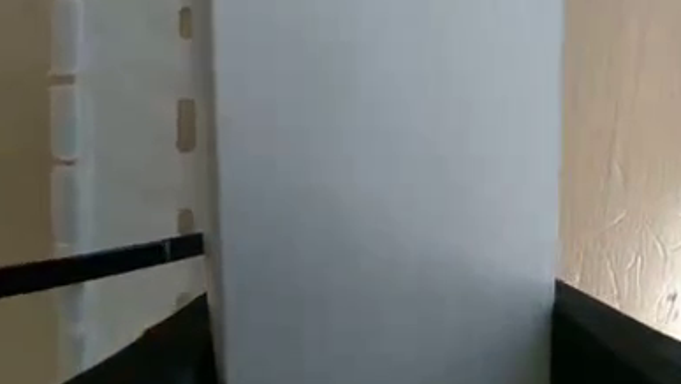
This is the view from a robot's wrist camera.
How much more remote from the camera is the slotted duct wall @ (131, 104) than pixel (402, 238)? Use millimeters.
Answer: Something like 68 millimeters.
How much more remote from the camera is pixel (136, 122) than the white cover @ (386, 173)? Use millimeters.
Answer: Something like 71 millimeters.
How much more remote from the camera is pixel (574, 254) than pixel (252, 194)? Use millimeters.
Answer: Something like 128 millimeters.
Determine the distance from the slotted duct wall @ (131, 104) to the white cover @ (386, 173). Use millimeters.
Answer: About 92 millimeters.
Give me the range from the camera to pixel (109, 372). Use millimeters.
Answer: About 63 millimeters.
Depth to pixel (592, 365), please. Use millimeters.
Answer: Pixel (592, 365) sits about 73 millimeters away.
